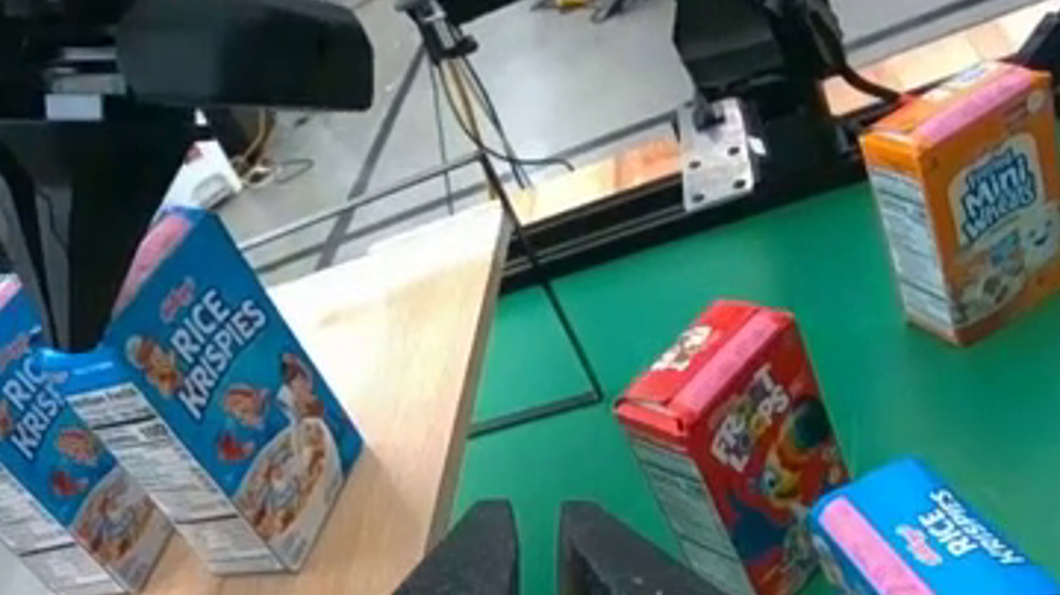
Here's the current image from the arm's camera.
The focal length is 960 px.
**Which one is more in the foreground, the orange cereal box at (x=961, y=154) or the red cereal box at (x=725, y=422)? Answer in a sentence.**
From the camera's viewpoint, the closer of the orange cereal box at (x=961, y=154) and the red cereal box at (x=725, y=422) is the red cereal box.

**Let's figure out how wide the red cereal box at (x=725, y=422) is. I need it in centimetres. Answer in a sentence.**
The red cereal box at (x=725, y=422) is approximately 8.1 cm in width.

**How much distance lies between the orange cereal box at (x=961, y=154) and the red cereal box at (x=725, y=422), point to point? I need it in centimetres. Answer in a sentence.**
The vector from the orange cereal box at (x=961, y=154) to the red cereal box at (x=725, y=422) has a length of 19.0 cm.

